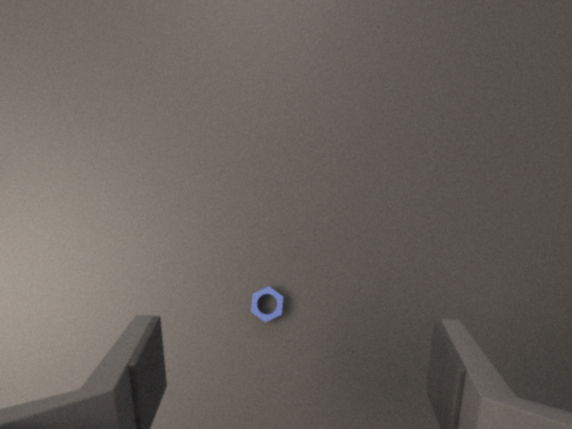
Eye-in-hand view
The nut @ (266, 315) has a depth from the camera of 0.201 metres.
The camera sees point (412, 111) at a depth of 0.225 metres.
The distance between the lens and point (427, 147) is 0.223 metres.
The z-distance from the camera to point (525, 105) is 0.228 metres.
